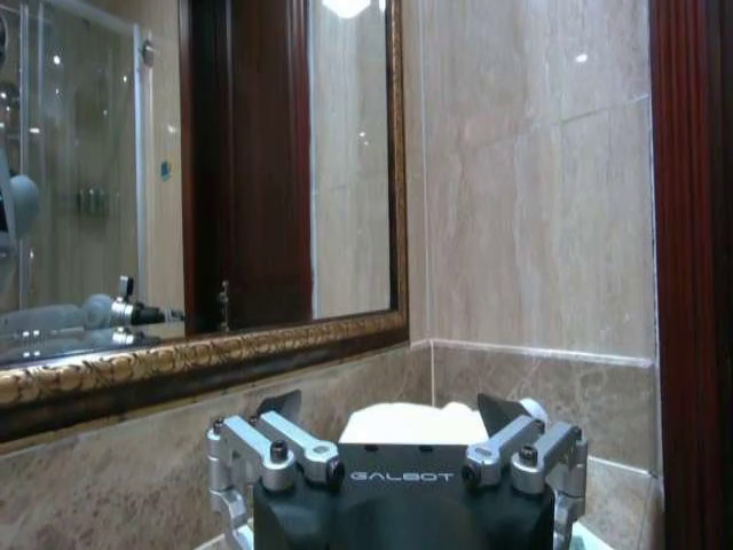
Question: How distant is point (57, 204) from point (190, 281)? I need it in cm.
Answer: 76.0 cm or so.

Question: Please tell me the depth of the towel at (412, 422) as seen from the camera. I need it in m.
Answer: The depth is 0.482 m.

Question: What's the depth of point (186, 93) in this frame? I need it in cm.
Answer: Close to 146.5 cm.

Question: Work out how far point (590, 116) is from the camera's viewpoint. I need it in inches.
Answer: Point (590, 116) sits about 23.9 in away.

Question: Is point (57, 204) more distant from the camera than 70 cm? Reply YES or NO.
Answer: YES

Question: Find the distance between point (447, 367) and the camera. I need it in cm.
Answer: Somewhere near 74.5 cm.

